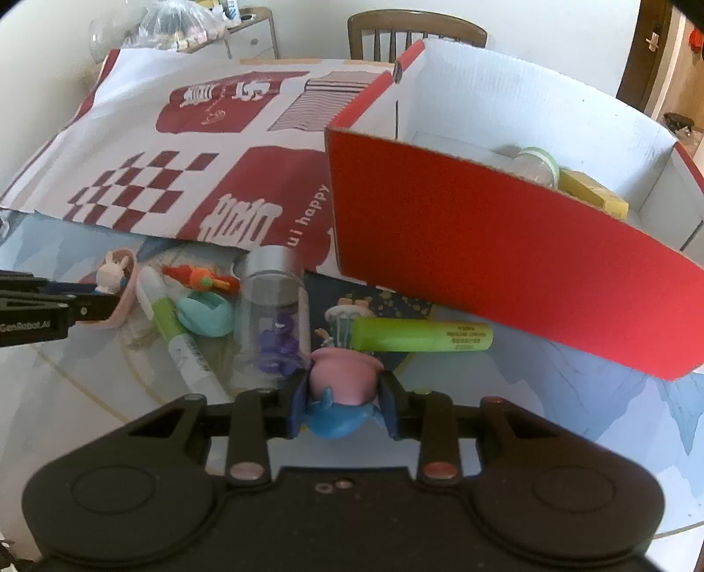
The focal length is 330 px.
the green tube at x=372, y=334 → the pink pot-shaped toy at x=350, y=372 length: 37 mm
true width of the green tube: 17 mm
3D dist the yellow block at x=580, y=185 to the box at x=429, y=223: 184 mm
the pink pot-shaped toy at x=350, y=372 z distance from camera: 129 mm
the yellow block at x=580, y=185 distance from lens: 212 mm
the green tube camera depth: 162 mm
